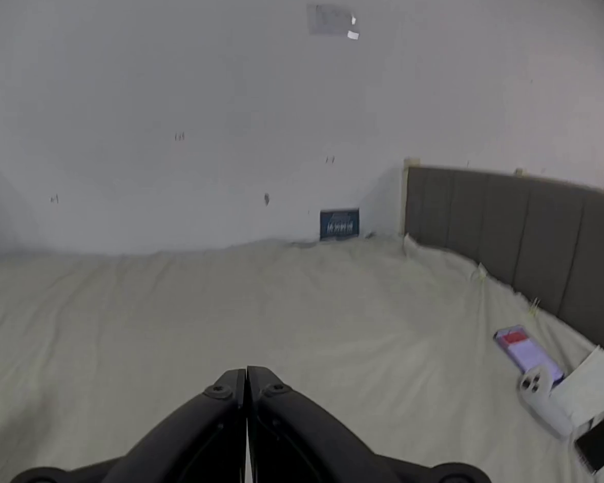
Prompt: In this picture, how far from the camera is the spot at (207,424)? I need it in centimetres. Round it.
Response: 6 cm.

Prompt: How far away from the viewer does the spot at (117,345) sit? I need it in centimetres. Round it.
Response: 45 cm.

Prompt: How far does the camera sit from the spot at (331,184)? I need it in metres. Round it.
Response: 1.21 m.

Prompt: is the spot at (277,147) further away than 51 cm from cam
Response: Yes.

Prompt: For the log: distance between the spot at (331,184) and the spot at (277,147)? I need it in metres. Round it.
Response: 0.27 m.

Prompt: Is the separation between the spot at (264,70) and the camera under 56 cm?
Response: No.

